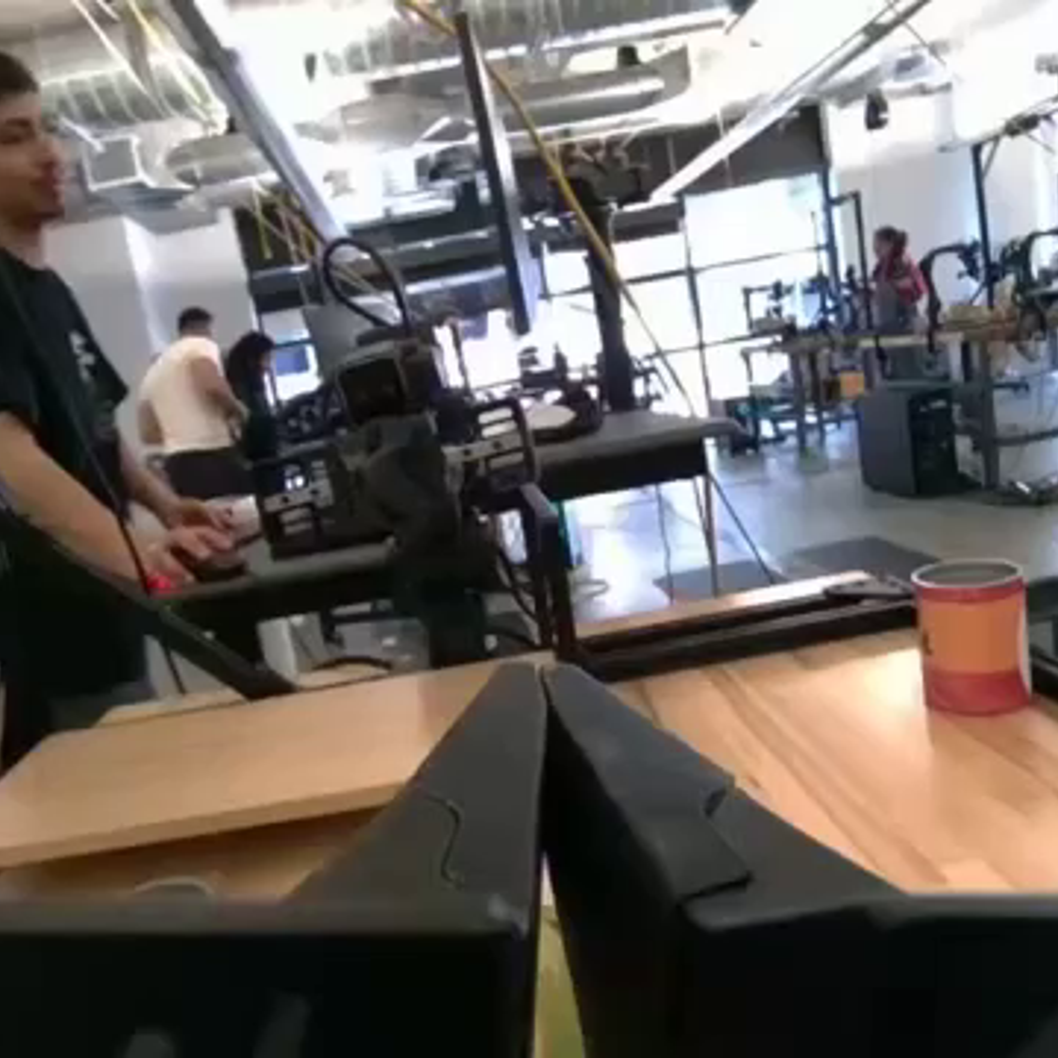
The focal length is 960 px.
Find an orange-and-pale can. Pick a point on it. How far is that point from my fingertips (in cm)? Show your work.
Where the fingertips would meet: pixel (548, 699), depth ≈ 10.9 cm
Orange-and-pale can: pixel (971, 589), depth ≈ 59.1 cm
Ahead = object depth - fingertip depth = 59.1 - 10.9 = 48.2 cm
Right of the fingertips ≈ 31.1 cm
Down from the fingertips ≈ 1.4 cm
Total distance = √(ahead² + right² + down²) = √(48.2² + 31.1² + 1.4²) = 57.4 cm
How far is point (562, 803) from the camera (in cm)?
8.9
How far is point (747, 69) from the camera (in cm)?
498.6
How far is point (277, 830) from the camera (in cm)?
57.8
